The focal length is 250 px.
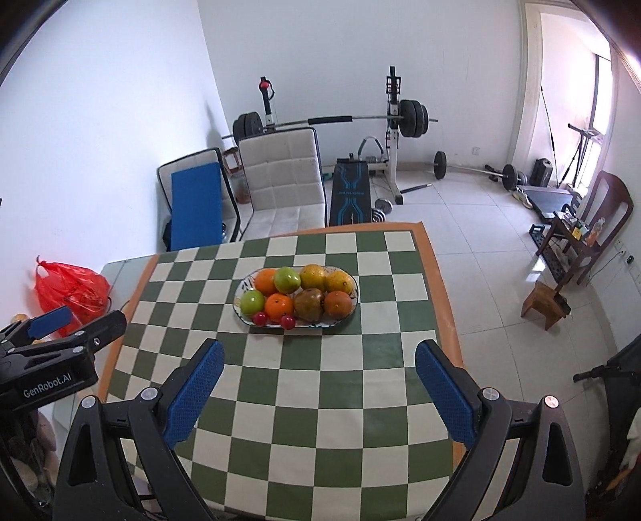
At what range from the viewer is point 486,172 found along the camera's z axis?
6.690ft

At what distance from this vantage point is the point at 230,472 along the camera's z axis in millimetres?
319

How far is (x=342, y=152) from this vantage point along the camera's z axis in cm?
213.5

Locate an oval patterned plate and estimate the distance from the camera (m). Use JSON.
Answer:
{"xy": [238, 291], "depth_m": 0.552}

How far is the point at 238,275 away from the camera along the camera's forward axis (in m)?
0.620

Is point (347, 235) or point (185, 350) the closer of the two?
point (185, 350)

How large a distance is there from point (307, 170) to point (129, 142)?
3.115 ft

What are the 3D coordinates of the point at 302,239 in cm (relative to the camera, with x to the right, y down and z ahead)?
(-4.3, -9.0, 67.8)

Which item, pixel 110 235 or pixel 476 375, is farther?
pixel 476 375

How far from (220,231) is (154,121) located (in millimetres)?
818

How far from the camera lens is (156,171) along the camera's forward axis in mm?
1089

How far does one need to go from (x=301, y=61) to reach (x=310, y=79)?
0.190 m

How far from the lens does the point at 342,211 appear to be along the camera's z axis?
1.681 meters

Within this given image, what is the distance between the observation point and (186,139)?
135.0 centimetres

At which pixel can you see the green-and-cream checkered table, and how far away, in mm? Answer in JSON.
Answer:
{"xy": [321, 380], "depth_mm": 429}

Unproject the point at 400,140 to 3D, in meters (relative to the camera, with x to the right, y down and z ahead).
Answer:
(0.789, -1.273, 2.055)

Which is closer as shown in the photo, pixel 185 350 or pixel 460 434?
pixel 460 434

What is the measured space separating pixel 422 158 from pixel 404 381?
2417mm

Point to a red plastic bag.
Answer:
(71, 289)

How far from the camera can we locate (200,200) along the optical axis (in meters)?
1.100
